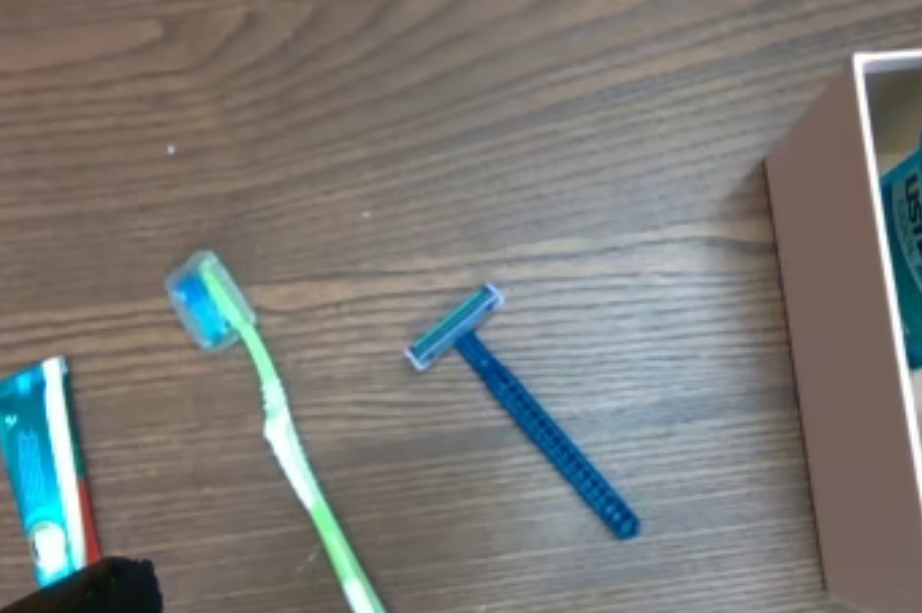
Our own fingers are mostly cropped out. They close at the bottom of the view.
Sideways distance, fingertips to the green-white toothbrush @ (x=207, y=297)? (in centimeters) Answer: 14.6 cm to the left
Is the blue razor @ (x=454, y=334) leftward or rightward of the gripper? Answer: Left
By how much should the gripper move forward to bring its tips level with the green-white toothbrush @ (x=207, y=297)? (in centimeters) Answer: ~24.2 cm
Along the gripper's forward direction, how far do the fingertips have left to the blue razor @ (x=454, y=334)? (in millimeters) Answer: ~233 mm
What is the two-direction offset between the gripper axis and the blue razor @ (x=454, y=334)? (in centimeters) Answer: 4.7 cm to the left, 9.3 cm down
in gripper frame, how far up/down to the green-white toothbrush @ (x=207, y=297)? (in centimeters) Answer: 8.1 cm down
